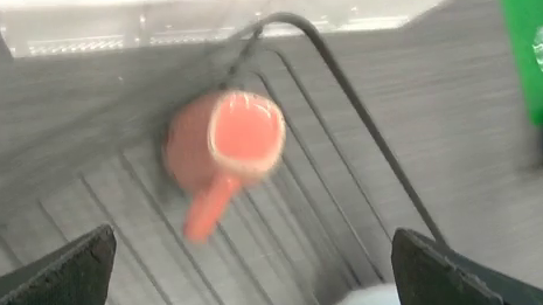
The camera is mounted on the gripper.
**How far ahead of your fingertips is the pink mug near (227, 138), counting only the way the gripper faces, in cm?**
approx. 9.1 cm

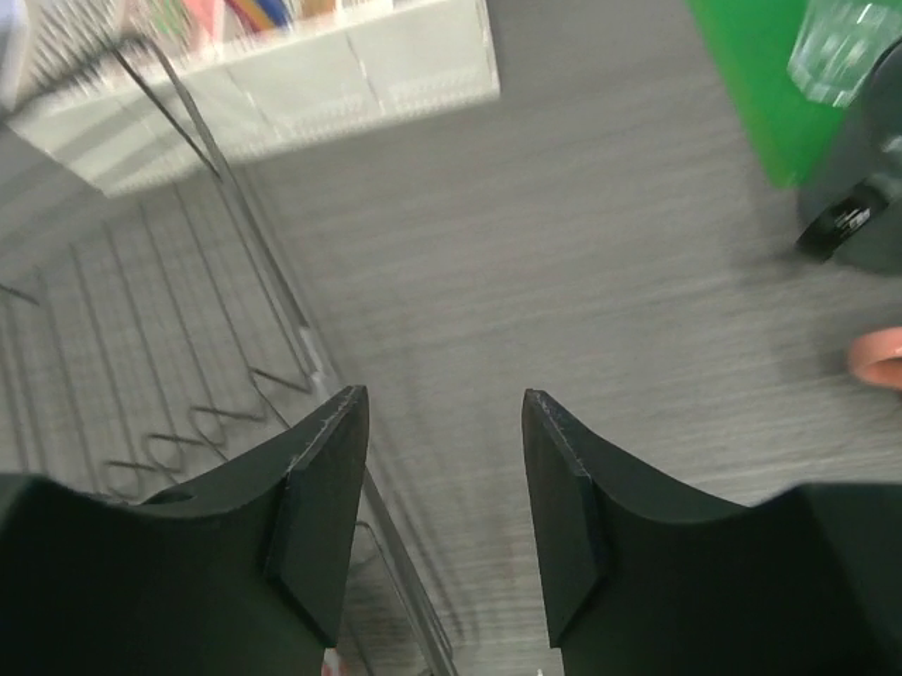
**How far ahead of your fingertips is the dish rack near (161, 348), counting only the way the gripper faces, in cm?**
approx. 15.7 cm

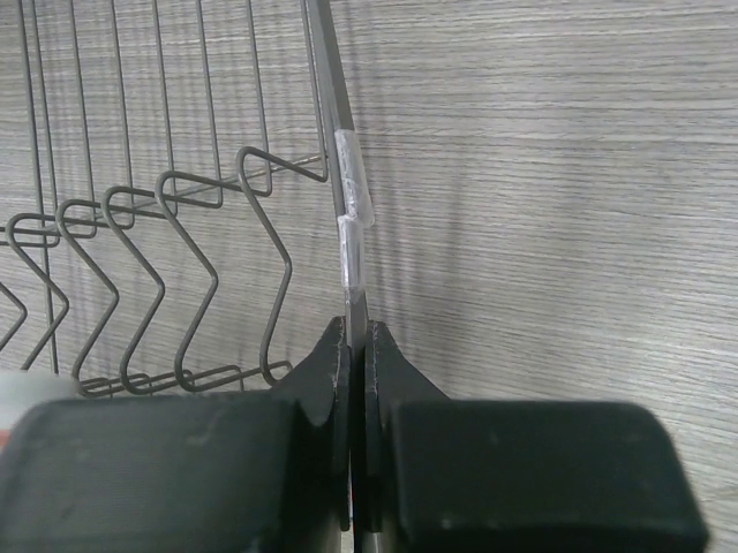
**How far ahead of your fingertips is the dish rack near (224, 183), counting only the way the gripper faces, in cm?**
approx. 11.8 cm

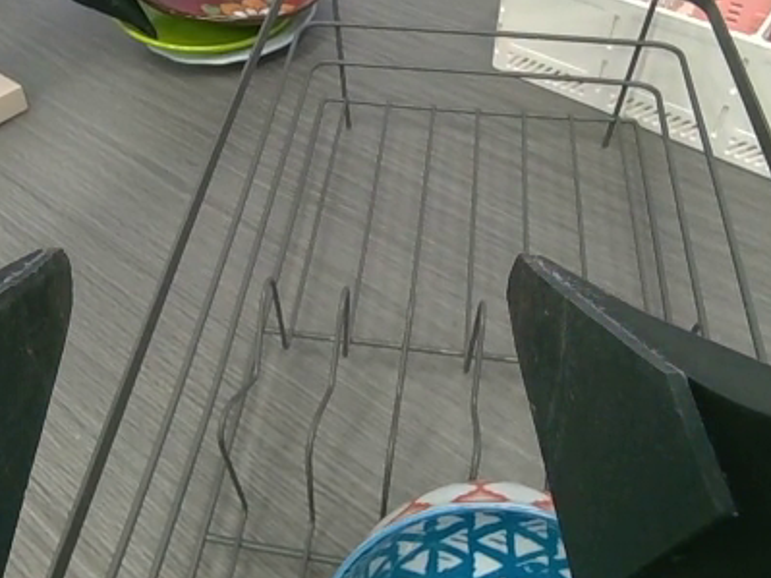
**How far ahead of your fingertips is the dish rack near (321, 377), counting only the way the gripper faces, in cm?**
approx. 9.5 cm

